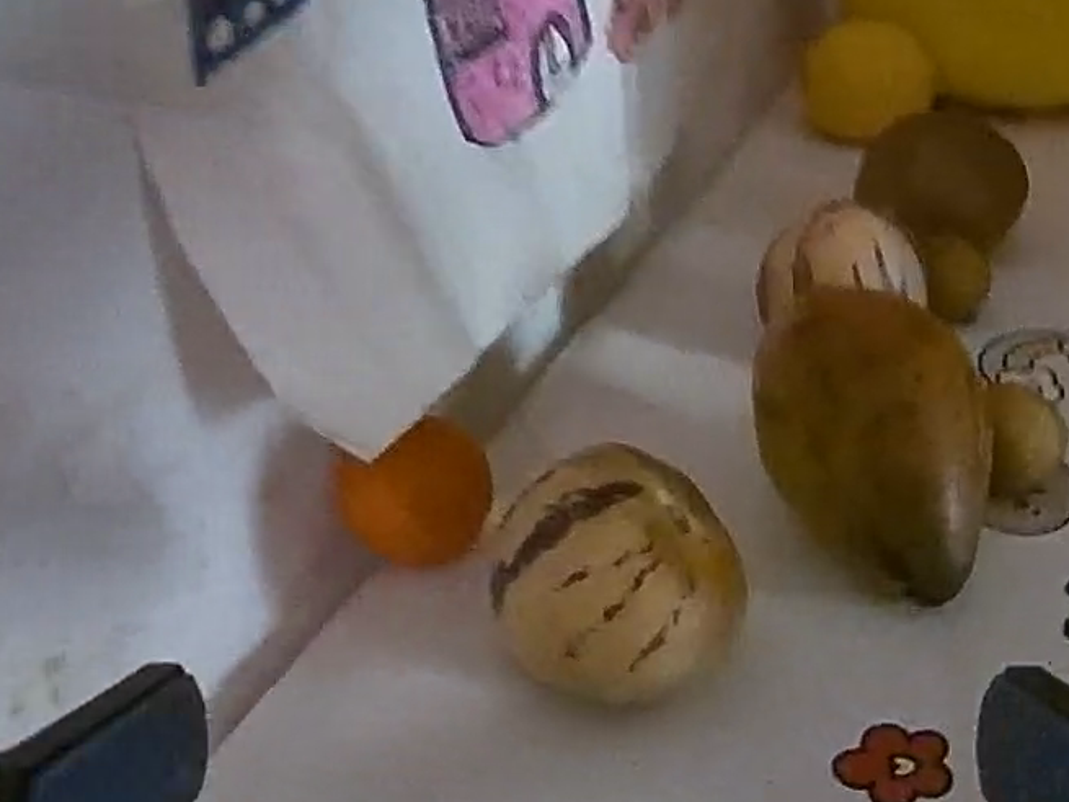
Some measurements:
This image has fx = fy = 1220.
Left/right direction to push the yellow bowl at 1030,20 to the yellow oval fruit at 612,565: left.
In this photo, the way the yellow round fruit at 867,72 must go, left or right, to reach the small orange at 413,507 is left.
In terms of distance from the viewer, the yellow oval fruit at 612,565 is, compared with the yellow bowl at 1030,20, closer.
